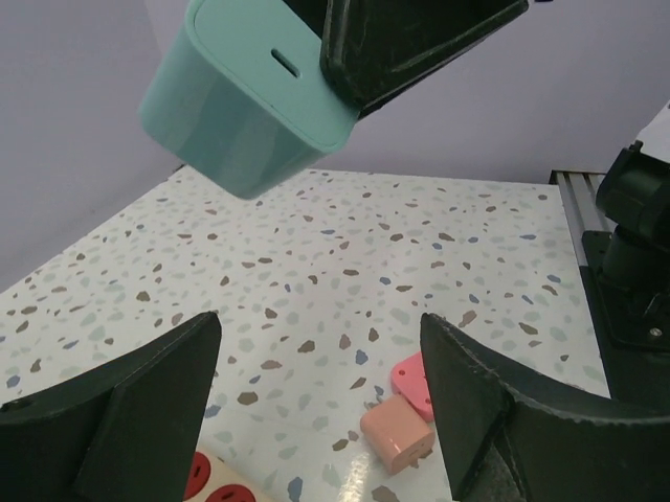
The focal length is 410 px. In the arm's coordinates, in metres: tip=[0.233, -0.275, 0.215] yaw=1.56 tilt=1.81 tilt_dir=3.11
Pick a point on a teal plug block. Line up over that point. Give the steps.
Teal plug block: pixel (241, 101)
Spot straight below the gripper: (319, 321)
Offset right in the picture ≈ -0.007 m
Offset up in the picture ≈ -0.018 m (as if seen from straight overhead; perspective puts the point's pixel above the landing spot)
Picture right, in the arm's axes = (cos(yaw), sin(yaw)) = (cos(1.56), sin(1.56)) = (0.011, 1.000)
Picture up, in the arm's axes = (-sin(yaw), cos(yaw)) = (-1.000, 0.011)
Move = offset right · picture right + offset up · picture up = -0.007 · (0.011, 1.000) + (-0.018) · (-1.000, 0.011) = (0.018, -0.007) m
New position = tip + move = (0.233, -0.275) + (0.018, -0.007) = (0.251, -0.282) m
Distance to move = √(0.018² + (-0.007)²) = 0.019 m
Lined up to begin with (within 0.02 m)? 0.019 < 0.02, so yes
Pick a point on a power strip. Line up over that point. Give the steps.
Power strip: pixel (215, 481)
Spot straight below the gripper: (319, 321)
Offset right in the picture ≈ -0.096 m
Offset up in the picture ≈ 0.036 m (as if seen from straight overhead; perspective puts the point's pixel below the landing spot)
Picture right, in the arm's axes = (cos(yaw), sin(yaw)) = (cos(1.56), sin(1.56)) = (0.011, 1.000)
Picture up, in the arm's axes = (-sin(yaw), cos(yaw)) = (-1.000, 0.011)
Move = offset right · picture right + offset up · picture up = -0.096 · (0.011, 1.000) + 0.036 · (-1.000, 0.011) = (-0.037, -0.096) m
New position = tip + move = (0.233, -0.275) + (-0.037, -0.096) = (0.196, -0.371) m
Distance to move = √((-0.037)² + (-0.096)²) = 0.103 m
Lined up to begin with (within 0.02 m)? 0.103 ≥ 0.02, so no
